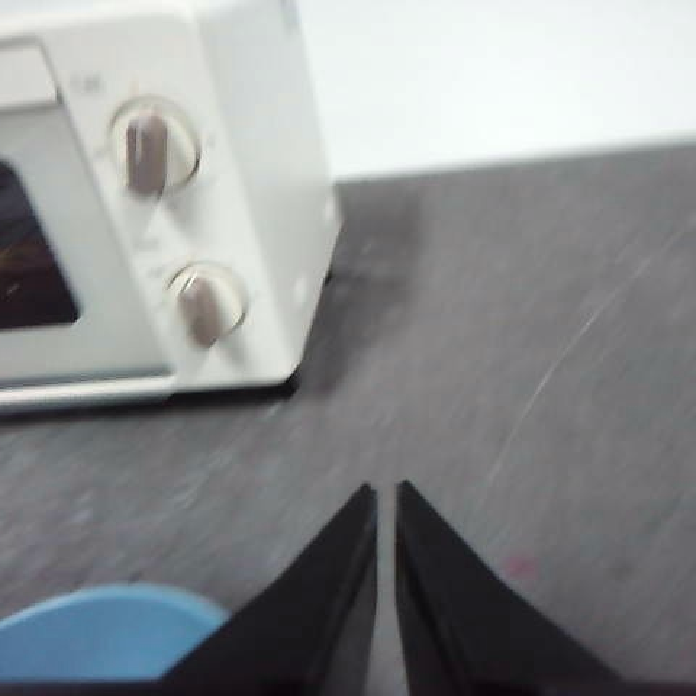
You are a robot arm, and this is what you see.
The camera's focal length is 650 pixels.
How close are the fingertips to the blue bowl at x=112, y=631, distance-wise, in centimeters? Straight-line range from the fingertips to the blue bowl at x=112, y=631: 13 centimeters.
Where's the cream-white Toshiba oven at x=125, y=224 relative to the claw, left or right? To grasp the cream-white Toshiba oven at x=125, y=224, the jaws have to slide left.
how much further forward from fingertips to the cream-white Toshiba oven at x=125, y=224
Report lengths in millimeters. Looking down the gripper's axis, the fingertips are behind the cream-white Toshiba oven at x=125, y=224 by 190 millimeters.
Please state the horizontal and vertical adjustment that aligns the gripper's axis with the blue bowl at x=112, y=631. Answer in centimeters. Aligning the claw with the blue bowl at x=112, y=631 in the end effector's frame takes 8 centimeters left and 8 centimeters down.
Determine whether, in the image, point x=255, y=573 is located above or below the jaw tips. Point x=255, y=573 appears below the jaw tips in the image.
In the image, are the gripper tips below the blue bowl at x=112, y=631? No.
